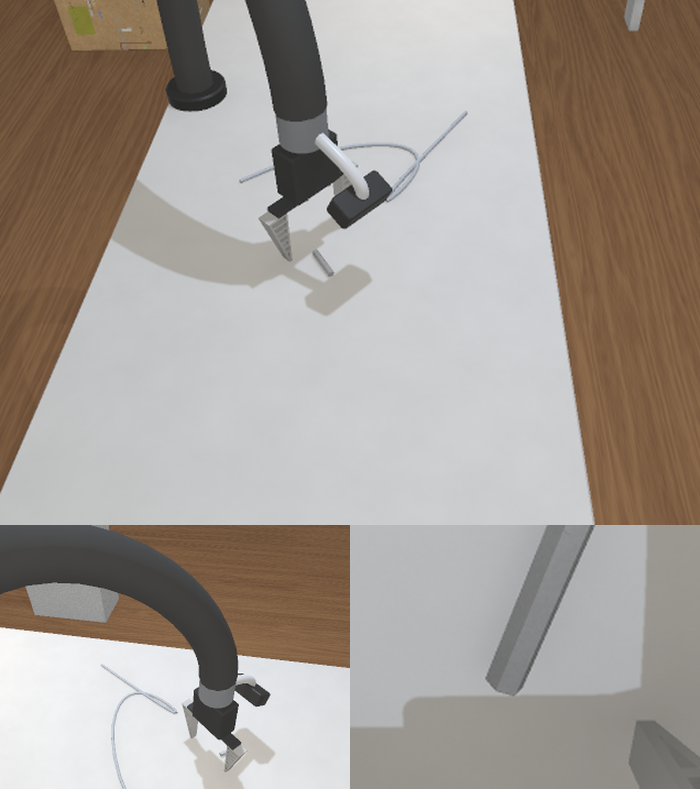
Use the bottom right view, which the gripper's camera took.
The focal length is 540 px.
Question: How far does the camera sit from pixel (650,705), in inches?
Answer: 5.1 in

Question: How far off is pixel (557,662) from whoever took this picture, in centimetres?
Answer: 11.9 cm

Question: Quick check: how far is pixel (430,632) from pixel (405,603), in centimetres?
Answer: 0.8 cm

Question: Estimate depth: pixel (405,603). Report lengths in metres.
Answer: 0.108 m

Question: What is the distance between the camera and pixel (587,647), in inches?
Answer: 4.7 in

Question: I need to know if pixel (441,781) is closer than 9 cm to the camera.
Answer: No

